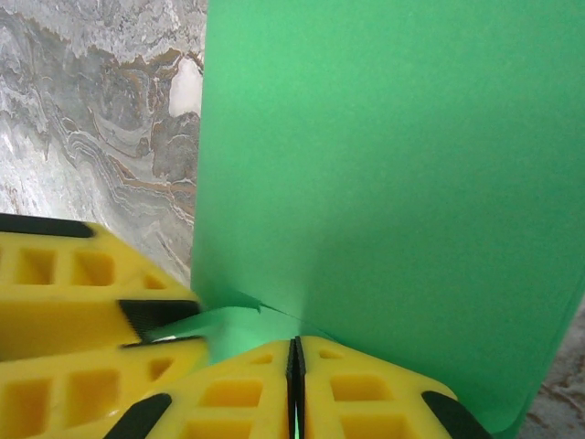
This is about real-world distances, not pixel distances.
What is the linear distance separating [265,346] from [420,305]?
36mm

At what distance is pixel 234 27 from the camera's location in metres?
0.09

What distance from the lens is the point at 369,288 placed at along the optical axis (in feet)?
0.26

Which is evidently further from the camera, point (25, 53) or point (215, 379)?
point (25, 53)

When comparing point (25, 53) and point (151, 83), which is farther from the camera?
point (25, 53)

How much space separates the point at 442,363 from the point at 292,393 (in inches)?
1.21

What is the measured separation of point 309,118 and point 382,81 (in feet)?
0.06

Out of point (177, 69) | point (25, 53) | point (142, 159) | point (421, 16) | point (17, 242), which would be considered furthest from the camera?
point (25, 53)

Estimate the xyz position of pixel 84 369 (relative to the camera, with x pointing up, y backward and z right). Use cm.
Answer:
(-3.2, -7.5, -4.4)

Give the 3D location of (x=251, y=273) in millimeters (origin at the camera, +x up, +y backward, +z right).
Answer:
(-15, -102, -12)

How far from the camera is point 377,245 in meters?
0.08

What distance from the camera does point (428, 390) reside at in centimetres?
6.3

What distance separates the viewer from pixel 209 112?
10.2cm

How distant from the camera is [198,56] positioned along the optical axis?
10.2 centimetres

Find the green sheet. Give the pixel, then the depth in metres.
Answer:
[393,155], 0.070 metres

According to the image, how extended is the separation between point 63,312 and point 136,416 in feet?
0.13

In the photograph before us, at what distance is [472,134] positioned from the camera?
0.201 feet

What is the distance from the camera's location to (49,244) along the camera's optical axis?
0.298 ft
